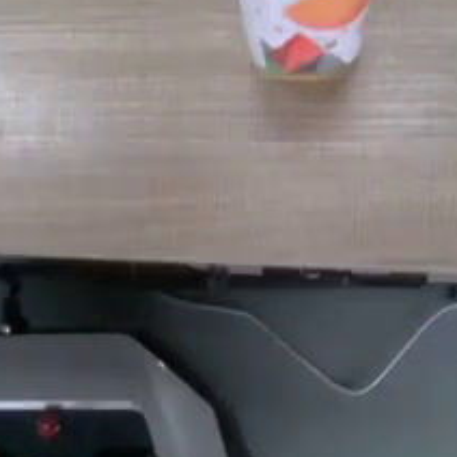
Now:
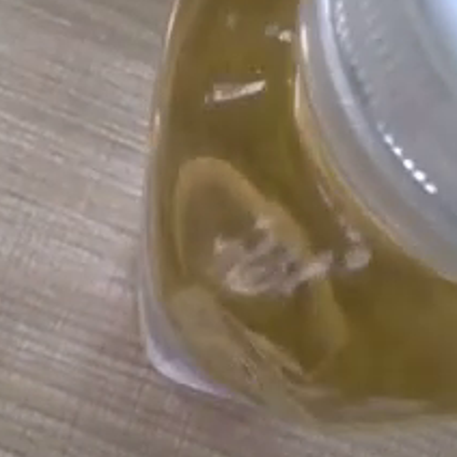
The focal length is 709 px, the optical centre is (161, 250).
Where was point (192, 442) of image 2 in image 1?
[285, 107]
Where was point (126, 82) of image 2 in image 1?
out of view
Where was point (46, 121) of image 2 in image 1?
out of view
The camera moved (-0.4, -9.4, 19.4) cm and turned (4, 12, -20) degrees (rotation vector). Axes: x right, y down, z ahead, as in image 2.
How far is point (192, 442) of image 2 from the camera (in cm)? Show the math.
Same point in image 1: (285, 107)
Lens distortion: small
With the camera's turn undone = (285, 107) rotated by (-4, -12, 20) degrees = (169, 183)
Disparity in y = 183 - 442 = -259 px
Pixels from centre = 183 - 250 = -67 px
Depth = (focal length * move down - pixels from centre * move ahead) / disparity = (709 * (-9.4) - (-67) * 19.4) / (-259) = (-6664.6 - (-1299.8)) / (-259) = -5364.8 / (-259) = 20.7 cm
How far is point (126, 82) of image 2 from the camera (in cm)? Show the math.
Same point in image 1: out of view, so can't triangulate
Depth by eye ≈ 22.1 cm
